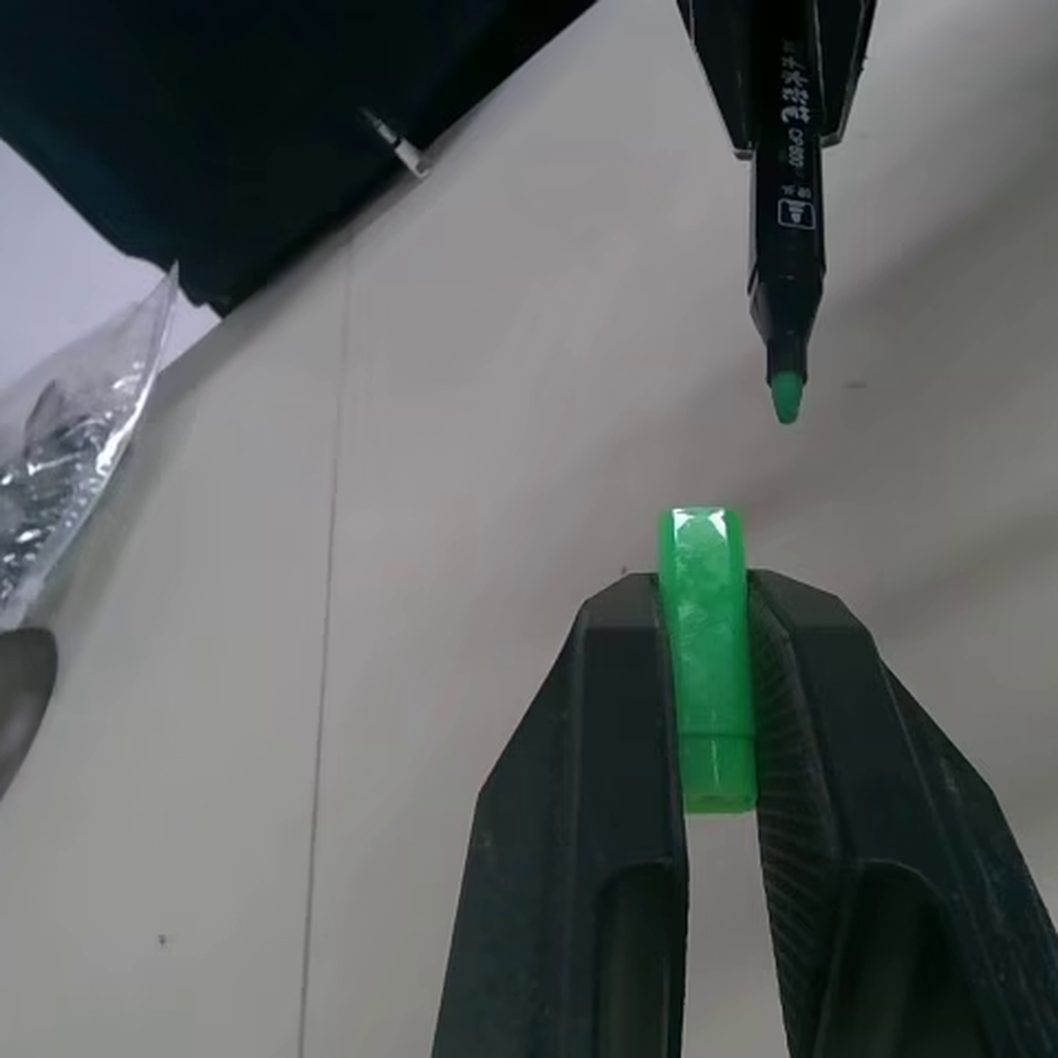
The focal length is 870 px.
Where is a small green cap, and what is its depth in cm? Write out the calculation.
Location: (702, 642)
Edge pixels: (697, 508), (719, 812)
Span in the image = √((719 - 697)² + (812 - 508)²) = 305 px
Physical span ≈ 3.3 cm
Depth = focal length × physical span / span in the image = 870 × 3.3 / 305 = 9.4 cm
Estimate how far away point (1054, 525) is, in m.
0.17
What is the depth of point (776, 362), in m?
0.13
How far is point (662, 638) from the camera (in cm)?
8.0
